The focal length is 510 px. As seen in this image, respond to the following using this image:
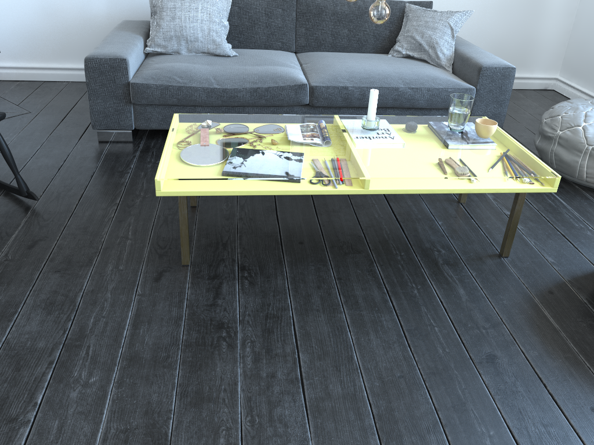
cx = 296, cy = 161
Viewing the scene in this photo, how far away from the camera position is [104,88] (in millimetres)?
2684

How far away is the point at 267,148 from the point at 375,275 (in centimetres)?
997

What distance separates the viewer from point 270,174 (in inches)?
450

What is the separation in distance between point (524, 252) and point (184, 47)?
7.11 feet

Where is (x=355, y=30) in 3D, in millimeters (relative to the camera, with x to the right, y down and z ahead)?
(390, -875, 3417)

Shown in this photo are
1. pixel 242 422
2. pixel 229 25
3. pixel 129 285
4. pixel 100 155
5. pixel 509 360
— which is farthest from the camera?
pixel 229 25

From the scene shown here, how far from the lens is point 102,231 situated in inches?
80.7

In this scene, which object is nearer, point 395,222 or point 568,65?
point 395,222

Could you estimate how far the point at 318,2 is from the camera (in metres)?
3.38

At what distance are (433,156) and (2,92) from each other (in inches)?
369

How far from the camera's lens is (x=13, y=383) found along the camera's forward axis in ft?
4.53

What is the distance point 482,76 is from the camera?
2.89m

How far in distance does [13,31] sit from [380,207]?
2.91 meters

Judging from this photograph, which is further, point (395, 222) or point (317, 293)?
point (395, 222)

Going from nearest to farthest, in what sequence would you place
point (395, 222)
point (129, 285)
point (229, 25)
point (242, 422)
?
point (242, 422), point (129, 285), point (395, 222), point (229, 25)

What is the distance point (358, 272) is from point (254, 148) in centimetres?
996

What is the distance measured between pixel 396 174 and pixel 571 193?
8.76 meters

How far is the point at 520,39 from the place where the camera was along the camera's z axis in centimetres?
404

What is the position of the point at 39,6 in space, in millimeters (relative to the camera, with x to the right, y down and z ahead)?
(-1786, -1077, 3545)

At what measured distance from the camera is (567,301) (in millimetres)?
1813

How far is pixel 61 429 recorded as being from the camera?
127cm

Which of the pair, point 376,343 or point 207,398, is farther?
point 376,343

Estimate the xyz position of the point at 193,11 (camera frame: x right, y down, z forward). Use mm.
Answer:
(-614, -889, 3028)
